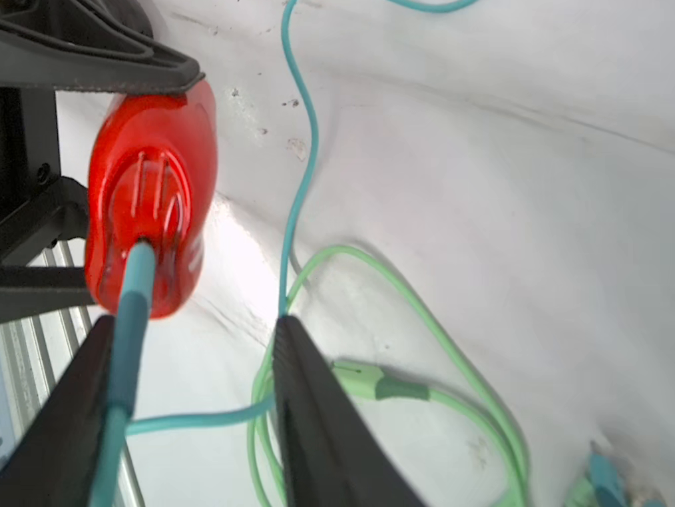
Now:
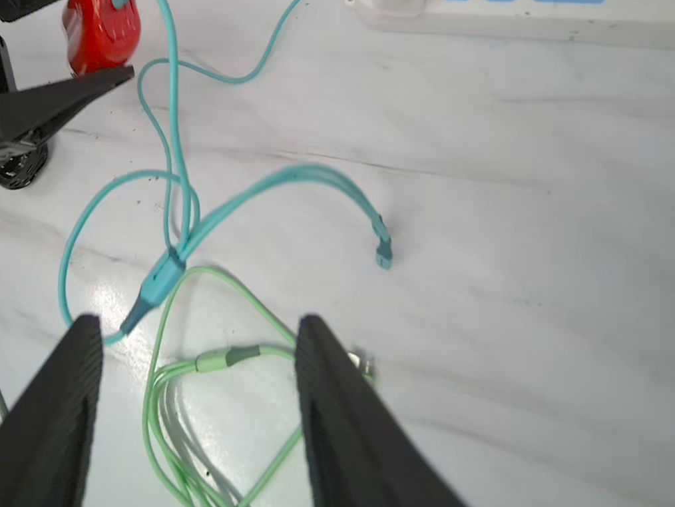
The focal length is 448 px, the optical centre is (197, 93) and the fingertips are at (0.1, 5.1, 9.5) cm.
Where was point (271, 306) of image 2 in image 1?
[453, 333]
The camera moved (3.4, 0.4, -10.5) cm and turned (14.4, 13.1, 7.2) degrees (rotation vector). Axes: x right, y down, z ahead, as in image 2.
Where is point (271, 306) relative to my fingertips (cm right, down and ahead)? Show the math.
In image 1: (453, 333)
Lens distortion: small
With the camera's turn undone = (453, 333) rotated by (-14.4, -13.1, -7.2) degrees = (396, 431)
Shift in x = 396 - 271 = 125 px
Pixels from centre = 396 - 197 = 199 px
Depth = (focal length · move right - pixels from centre · move ahead) / shift = (448 · 3.4 - 199 · (-10.5)) / 125 = (1523.2 - (-2089.5)) / 125 = 3612.7 / 125 = 28.9 cm
Right of the camera ≈ 4.8 cm
Down from the camera ≈ 12.9 cm
Offset = (right, down, depth) - fingertips = (4.8, 12.9, 28.9) - (0.1, 5.1, 9.5) = (4.7, 7.8, 19.4) cm
Would closing now pinch that exact spot? no
